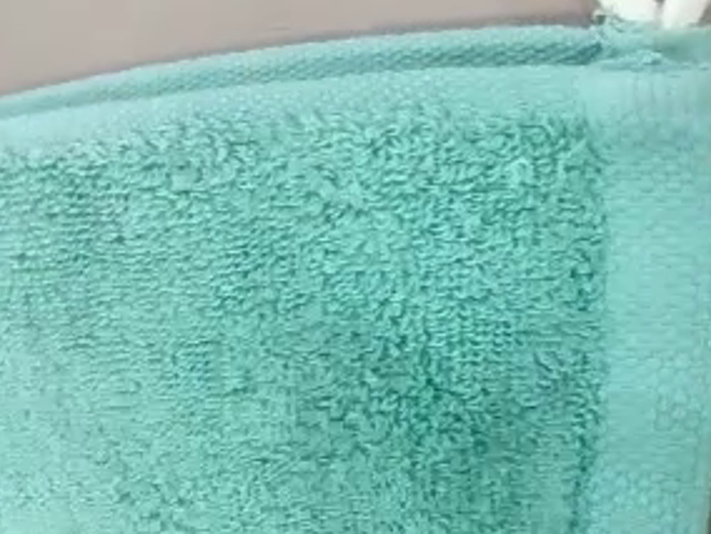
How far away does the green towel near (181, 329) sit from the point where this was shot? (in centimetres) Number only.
15.3
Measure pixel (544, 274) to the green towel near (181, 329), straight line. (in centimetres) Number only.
6.2
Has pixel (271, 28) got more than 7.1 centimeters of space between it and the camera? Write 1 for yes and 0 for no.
1
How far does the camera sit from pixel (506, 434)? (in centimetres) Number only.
13.7
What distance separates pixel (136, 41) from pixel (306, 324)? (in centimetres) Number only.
5.6
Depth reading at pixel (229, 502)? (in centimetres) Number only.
15.6
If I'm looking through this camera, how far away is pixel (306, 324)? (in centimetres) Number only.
14.5
